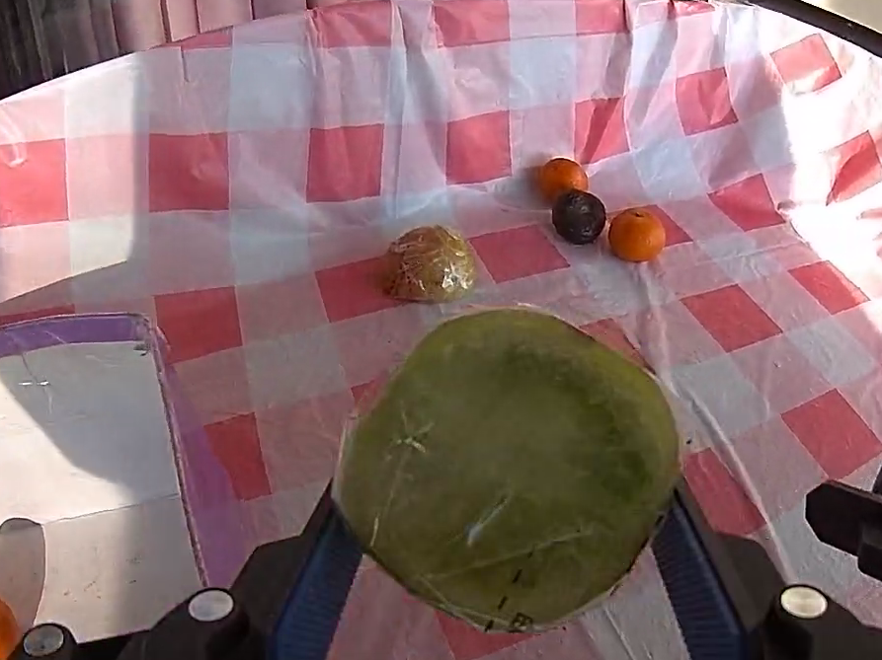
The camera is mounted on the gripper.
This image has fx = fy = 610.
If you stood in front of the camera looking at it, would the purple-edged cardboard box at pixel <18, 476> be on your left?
no

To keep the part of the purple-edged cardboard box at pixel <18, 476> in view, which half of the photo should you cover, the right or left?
right

